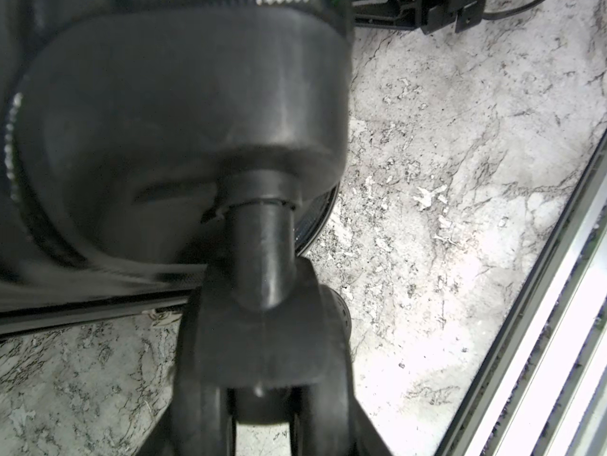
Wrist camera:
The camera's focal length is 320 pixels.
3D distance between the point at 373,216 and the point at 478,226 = 87 millimetres.
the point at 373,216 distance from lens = 286 millimetres.
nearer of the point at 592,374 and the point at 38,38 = The point at 38,38.
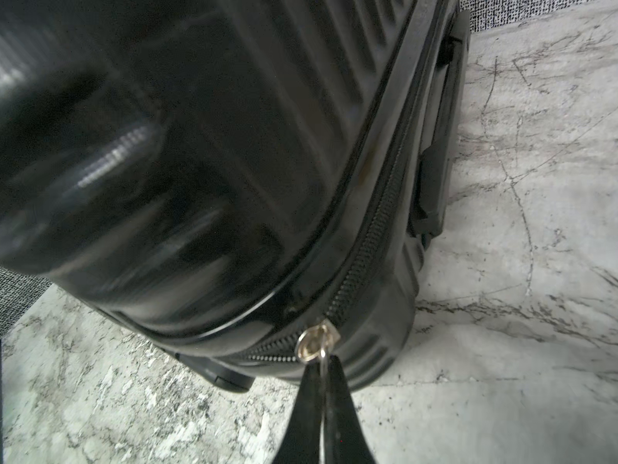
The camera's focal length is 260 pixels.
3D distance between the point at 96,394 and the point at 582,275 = 464 millimetres.
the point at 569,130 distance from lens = 200 millimetres.
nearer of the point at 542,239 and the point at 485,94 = The point at 542,239.
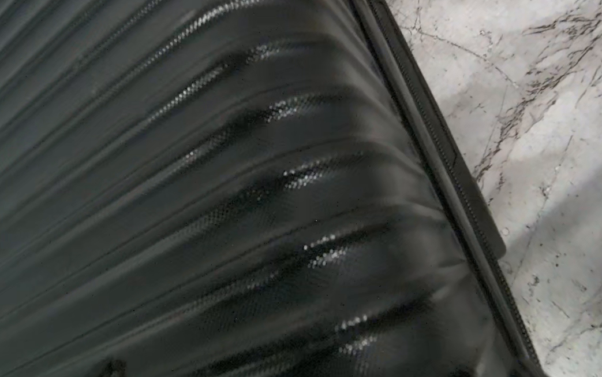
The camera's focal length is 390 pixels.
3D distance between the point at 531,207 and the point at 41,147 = 277 millimetres.
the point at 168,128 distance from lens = 122 millimetres.
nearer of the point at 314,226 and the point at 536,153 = The point at 314,226.
